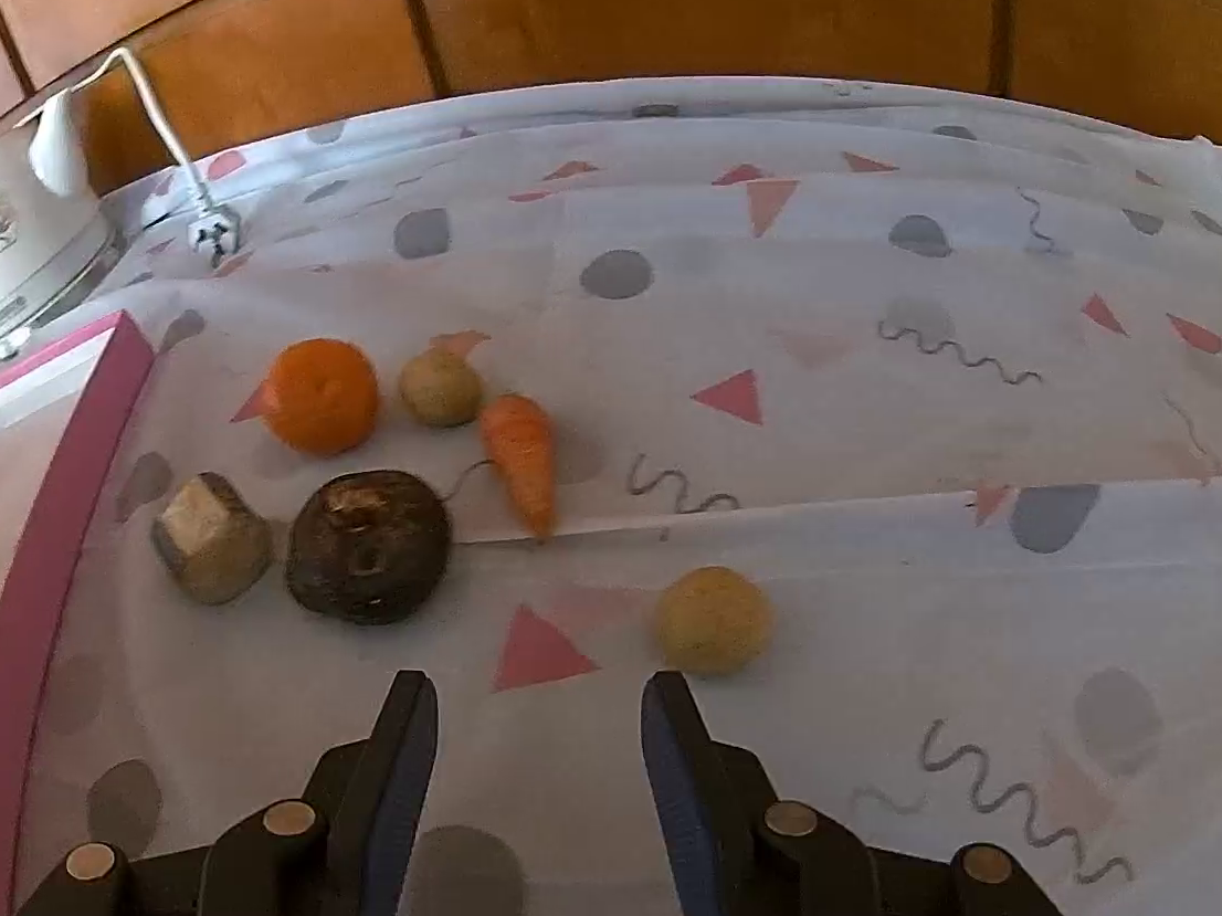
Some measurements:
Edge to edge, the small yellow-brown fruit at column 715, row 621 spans 2.7 centimetres.
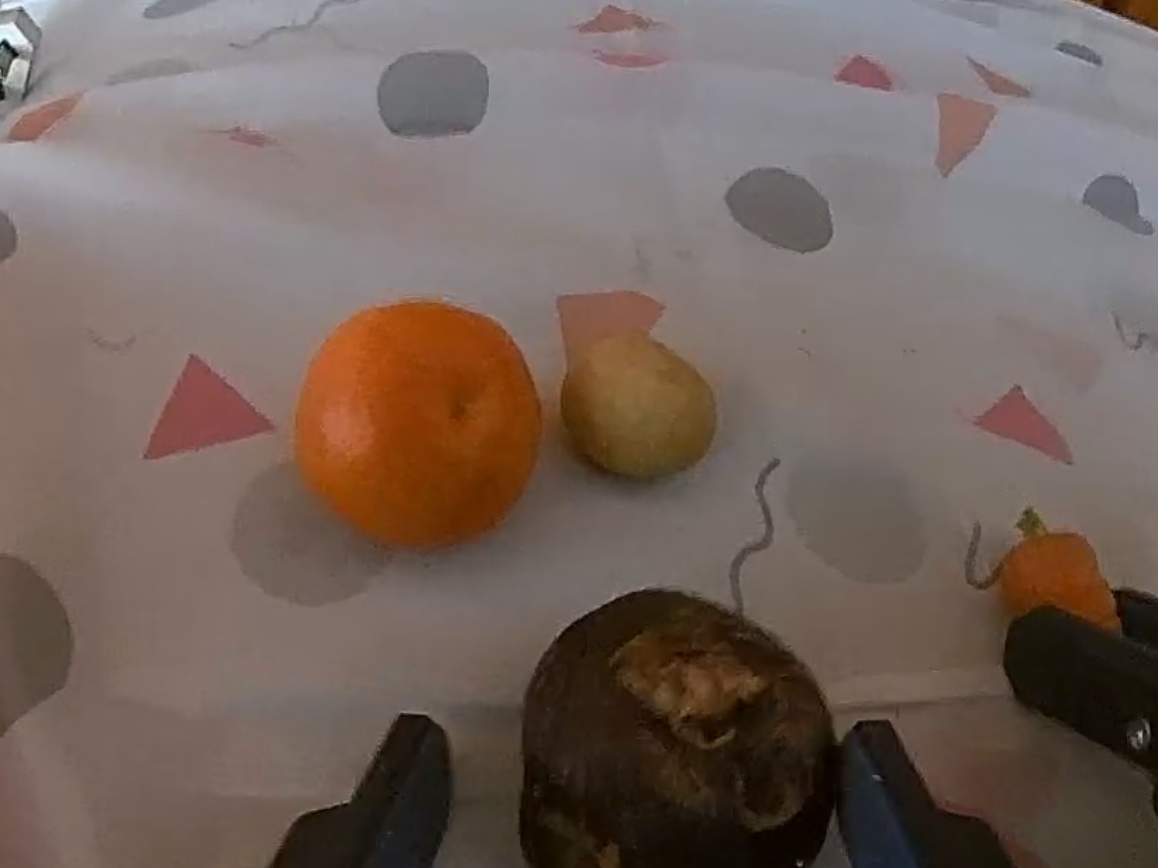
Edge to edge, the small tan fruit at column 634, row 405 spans 2.8 centimetres.
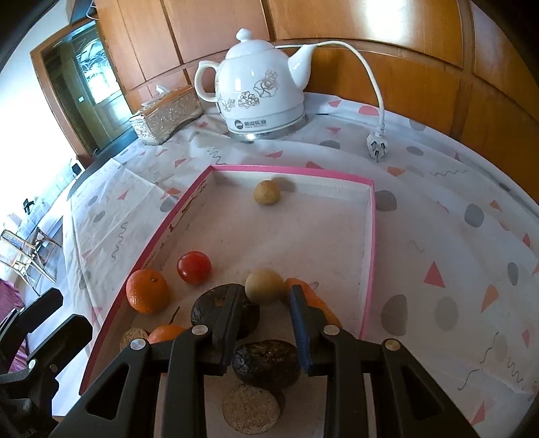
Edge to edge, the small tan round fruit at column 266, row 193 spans 2.7 centimetres.
